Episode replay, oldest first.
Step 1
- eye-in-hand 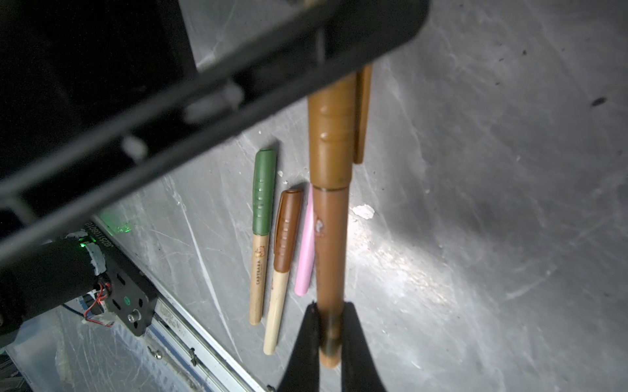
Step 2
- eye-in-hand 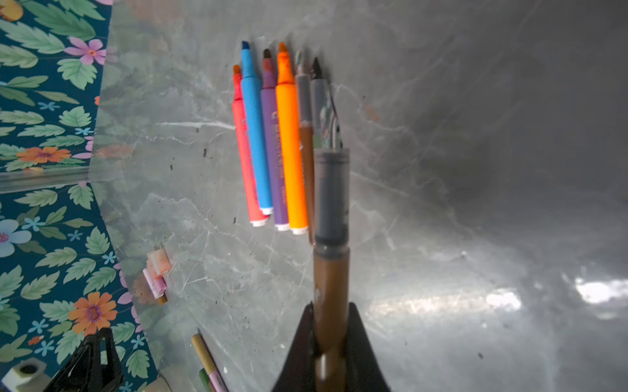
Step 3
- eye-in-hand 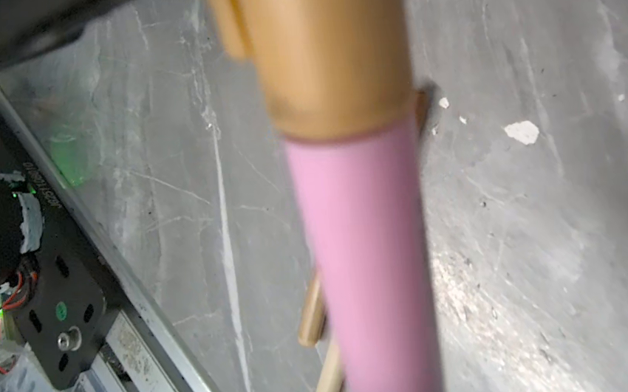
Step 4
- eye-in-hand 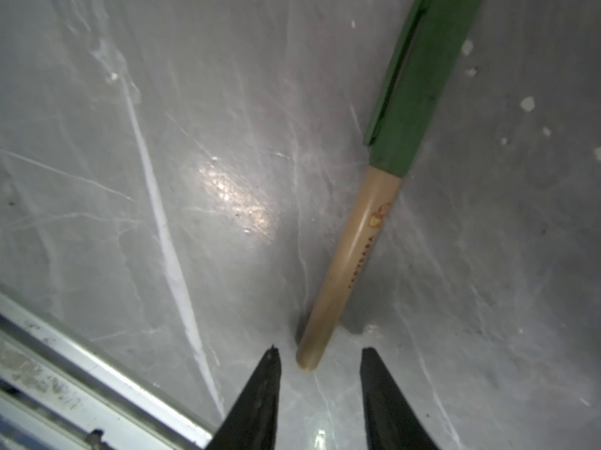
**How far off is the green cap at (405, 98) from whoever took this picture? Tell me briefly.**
About 71 mm.

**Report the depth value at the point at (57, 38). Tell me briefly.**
Approximately 86 mm.

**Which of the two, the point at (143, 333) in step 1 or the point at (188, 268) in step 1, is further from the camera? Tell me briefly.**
I think the point at (143, 333) in step 1.

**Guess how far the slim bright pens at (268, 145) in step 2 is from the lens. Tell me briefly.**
It's roughly 160 mm from the lens.

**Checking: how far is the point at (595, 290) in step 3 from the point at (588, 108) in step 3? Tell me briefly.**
Roughly 63 mm in a straight line.

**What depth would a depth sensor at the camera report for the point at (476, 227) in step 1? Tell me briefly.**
116 mm or so.

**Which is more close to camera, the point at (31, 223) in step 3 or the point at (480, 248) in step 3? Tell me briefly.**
The nearer one is the point at (480, 248) in step 3.

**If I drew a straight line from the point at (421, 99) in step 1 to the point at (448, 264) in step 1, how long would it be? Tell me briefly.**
Around 87 mm, point to point.

